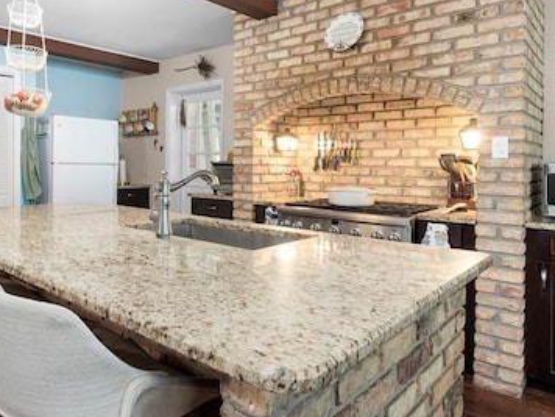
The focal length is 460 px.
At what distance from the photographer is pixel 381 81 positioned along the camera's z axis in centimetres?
303

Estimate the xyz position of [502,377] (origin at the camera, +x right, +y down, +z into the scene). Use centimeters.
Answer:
(117, 89, 274)

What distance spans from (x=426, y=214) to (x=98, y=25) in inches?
128

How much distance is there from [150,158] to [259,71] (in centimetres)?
260

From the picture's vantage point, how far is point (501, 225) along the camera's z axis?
2.71 m

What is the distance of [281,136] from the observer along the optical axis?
383cm

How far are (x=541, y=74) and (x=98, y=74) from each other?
475 centimetres

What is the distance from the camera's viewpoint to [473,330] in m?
2.86

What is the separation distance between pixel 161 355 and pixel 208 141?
4212 mm

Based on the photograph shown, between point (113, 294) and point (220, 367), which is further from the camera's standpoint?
point (113, 294)

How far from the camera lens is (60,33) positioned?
13.6 feet

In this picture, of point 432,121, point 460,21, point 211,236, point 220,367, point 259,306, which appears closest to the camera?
point 220,367

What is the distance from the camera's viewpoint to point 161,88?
5468 millimetres

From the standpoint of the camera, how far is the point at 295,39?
338cm

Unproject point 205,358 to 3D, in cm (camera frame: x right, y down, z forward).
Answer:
(-12, 24, 74)

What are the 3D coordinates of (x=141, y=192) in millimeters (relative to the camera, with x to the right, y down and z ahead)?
(-1711, -195, 5492)

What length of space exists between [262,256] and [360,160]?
2.50m

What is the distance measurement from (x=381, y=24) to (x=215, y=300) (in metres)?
2.57

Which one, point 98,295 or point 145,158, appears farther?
point 145,158

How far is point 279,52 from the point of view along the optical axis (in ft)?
11.4

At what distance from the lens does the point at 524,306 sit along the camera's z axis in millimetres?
2730

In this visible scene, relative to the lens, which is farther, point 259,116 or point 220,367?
point 259,116

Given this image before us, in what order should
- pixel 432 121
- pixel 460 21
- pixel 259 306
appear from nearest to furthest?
1. pixel 259 306
2. pixel 460 21
3. pixel 432 121
